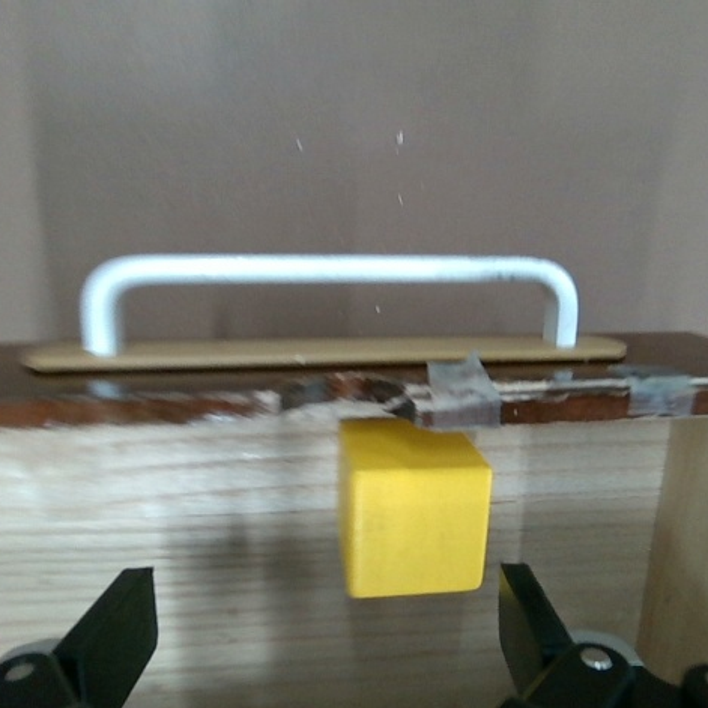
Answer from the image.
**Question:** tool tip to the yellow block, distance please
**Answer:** 40 millimeters

